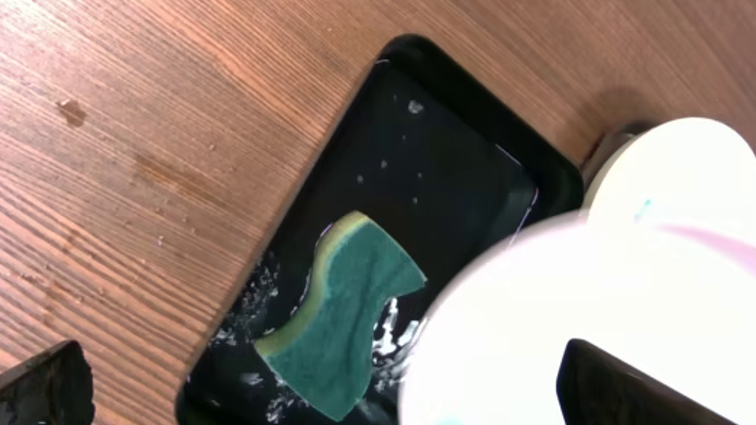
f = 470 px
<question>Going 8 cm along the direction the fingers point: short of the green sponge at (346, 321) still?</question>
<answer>Yes.</answer>
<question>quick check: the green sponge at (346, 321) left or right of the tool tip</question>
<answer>right</answer>
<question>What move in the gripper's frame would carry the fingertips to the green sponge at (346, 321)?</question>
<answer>1.5 cm right, 14.6 cm down and 18.4 cm forward.</answer>
